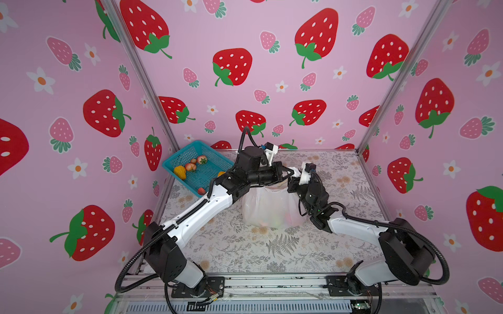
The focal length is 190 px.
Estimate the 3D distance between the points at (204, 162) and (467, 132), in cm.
113.4
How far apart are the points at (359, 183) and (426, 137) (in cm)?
39.3
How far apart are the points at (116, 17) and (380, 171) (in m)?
1.389
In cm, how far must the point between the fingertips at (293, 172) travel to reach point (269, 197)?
14.6
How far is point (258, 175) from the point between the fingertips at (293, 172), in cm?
15.8
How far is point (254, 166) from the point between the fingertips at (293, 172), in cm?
19.0
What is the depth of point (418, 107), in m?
0.819
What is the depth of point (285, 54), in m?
0.847
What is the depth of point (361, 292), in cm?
68.9
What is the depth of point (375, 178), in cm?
114.2
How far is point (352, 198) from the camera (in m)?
1.025
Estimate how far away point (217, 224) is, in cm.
92.5
